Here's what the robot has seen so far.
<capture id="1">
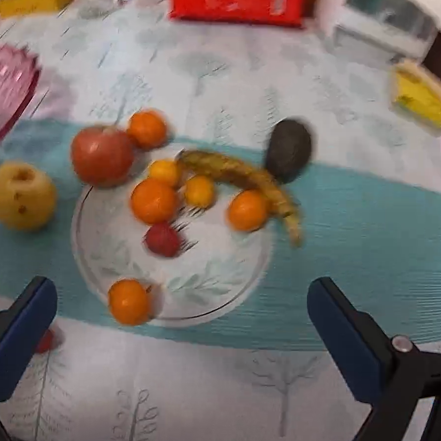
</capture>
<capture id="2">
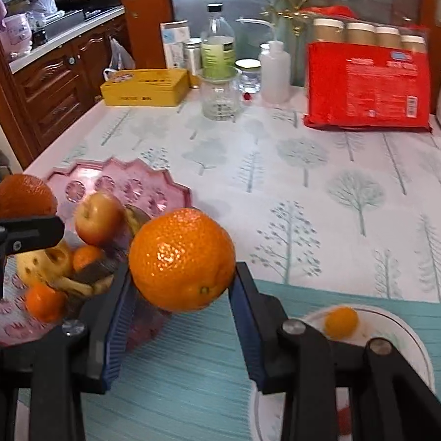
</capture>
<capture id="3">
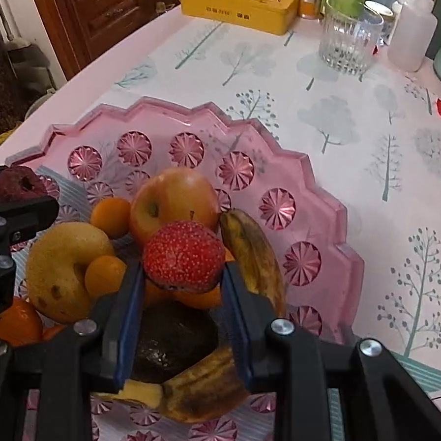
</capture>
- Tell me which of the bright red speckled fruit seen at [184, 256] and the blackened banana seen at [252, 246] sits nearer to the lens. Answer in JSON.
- {"value": "bright red speckled fruit"}
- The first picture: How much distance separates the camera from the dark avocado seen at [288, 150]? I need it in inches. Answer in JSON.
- {"value_in": 12.1}
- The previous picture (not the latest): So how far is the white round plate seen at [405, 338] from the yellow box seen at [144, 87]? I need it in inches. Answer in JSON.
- {"value_in": 24.5}
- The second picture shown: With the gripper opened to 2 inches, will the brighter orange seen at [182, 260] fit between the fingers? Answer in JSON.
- {"value": true}
